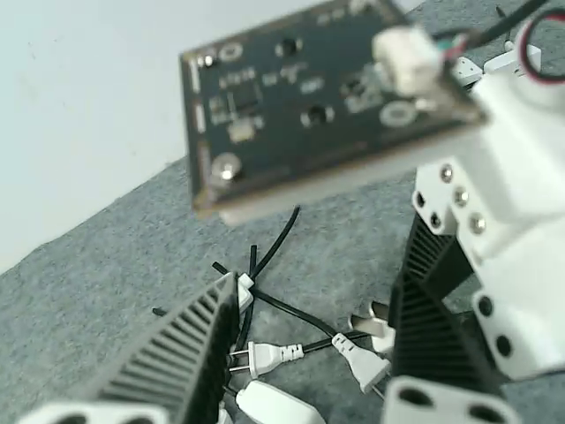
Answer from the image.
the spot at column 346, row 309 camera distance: 29cm
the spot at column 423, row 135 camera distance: 7cm
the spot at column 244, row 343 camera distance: 30cm
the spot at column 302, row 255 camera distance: 34cm
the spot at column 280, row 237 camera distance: 36cm
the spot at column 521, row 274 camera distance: 9cm
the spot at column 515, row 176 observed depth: 8cm
